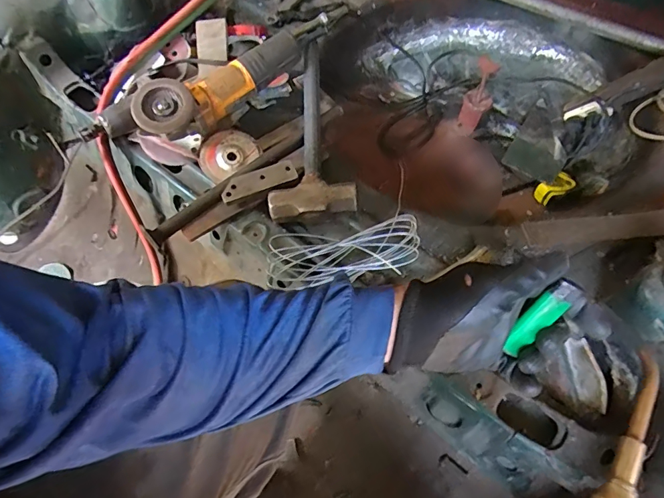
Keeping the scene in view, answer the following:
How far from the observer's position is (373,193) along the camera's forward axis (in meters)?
0.676

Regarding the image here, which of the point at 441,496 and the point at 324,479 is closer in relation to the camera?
the point at 441,496

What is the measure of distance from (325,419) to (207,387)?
437 millimetres

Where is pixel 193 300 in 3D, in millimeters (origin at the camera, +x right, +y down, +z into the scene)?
(-103, 38, 329)

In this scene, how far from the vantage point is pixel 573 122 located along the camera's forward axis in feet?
2.898

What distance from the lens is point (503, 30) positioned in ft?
3.307

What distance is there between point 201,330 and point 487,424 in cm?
37.9

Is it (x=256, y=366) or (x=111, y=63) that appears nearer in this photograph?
(x=256, y=366)

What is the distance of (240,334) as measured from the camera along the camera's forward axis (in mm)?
317

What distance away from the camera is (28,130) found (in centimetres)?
83.4

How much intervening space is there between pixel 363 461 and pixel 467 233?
0.388 meters

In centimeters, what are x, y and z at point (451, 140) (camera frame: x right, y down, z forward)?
(24.0, -21.8, 88.7)

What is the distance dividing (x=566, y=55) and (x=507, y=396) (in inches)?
31.38

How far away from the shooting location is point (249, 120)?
2.515 ft

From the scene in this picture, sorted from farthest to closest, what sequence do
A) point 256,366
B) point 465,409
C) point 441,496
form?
1. point 441,496
2. point 465,409
3. point 256,366

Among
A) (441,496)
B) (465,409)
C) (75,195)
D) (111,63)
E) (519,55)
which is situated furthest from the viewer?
(519,55)

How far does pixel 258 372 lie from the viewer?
1.054 feet

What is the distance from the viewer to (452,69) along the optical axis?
1.007 metres

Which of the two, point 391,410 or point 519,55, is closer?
point 391,410

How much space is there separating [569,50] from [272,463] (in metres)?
1.005

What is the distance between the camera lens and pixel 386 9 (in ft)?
3.172

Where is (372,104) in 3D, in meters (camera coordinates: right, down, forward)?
(0.086, -0.307, 0.941)

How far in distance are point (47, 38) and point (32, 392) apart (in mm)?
805
